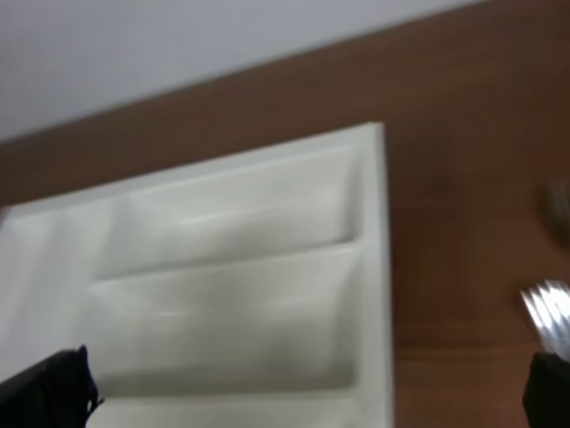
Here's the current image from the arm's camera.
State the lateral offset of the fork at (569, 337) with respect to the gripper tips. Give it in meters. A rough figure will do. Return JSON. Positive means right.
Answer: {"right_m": 0.16}
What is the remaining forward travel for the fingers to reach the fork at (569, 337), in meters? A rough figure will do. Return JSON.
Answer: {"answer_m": 0.15}
